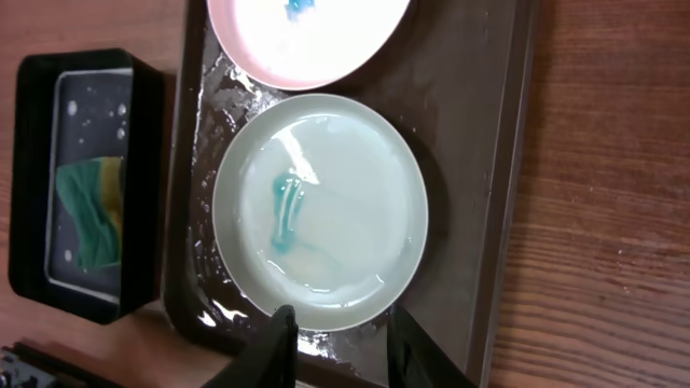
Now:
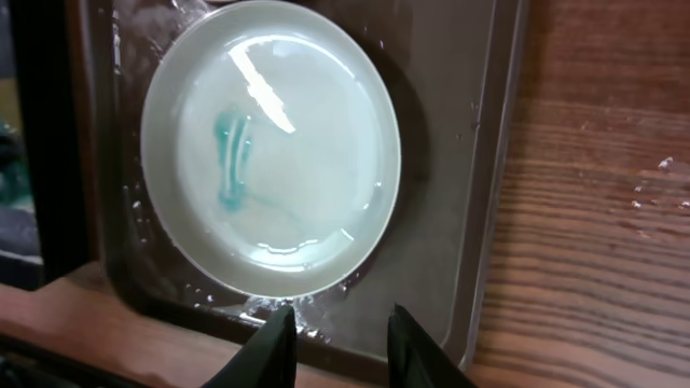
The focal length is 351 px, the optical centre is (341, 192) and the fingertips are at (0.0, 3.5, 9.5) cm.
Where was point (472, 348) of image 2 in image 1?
[487, 379]
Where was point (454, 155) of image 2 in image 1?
[470, 217]
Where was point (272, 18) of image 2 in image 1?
[327, 105]
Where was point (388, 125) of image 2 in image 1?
[417, 190]
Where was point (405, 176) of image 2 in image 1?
[431, 233]
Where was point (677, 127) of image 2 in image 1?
[646, 205]
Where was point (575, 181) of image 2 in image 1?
[569, 243]
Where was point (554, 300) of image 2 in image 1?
[557, 343]
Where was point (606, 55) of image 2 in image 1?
[587, 148]
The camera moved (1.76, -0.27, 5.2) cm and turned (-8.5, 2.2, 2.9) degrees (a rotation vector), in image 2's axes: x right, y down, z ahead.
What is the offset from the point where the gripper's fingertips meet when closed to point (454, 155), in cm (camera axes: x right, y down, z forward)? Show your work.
In image 1: (470, 217)
Lens distortion: small
Corrected for the turn = (470, 217) rotated by (8.5, -2.2, -2.9) degrees = (455, 159)
Shift in y = 159 − 155 = 4 px, too small to triangulate
Estimated depth ≈ 20.2 cm
Right of the camera = (x − centre x) × depth / focal length = (454 − 341) × 20.2 / 351 = 6.5 cm
Down from the camera = (y − centre y) × depth / focal length = (155 − 192) × 20.2 / 351 = -2.1 cm
Offset = (right, down, depth) − fingertips = (6.5, -2.1, 20.2) − (0.0, 3.5, 9.5) = (6.5, -5.6, 10.7) cm
Would closing now pinch that exact spot? no
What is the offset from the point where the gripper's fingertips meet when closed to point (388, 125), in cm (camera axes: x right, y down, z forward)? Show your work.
In image 1: (417, 190)
Lens distortion: small
Corrected for the turn = (417, 190) rotated by (8.5, -2.2, -2.9) degrees = (402, 134)
Shift in x = 402 − 388 = 14 px
Pixels from centre = 402 − 341 = 61 px
Depth = (focal length × move right − pixels from centre × move ahead) / shift = (351 × 1.76 − 61 × 5.2) / 14 = (617.76 − 317.2) / 14 = 300.56 / 14 = 21.5 cm
Right of the camera = (x − centre x) × depth / focal length = (388 − 341) × 21.5 / 351 = 2.9 cm
Down from the camera = (y − centre y) × depth / focal length = (125 − 192) × 21.5 / 351 = -4.1 cm
Offset = (right, down, depth) − fingertips = (2.9, -4.1, 21.5) − (0.0, 3.5, 9.5) = (2.9, -7.6, 12.0) cm
Would closing now pinch that exact spot? no
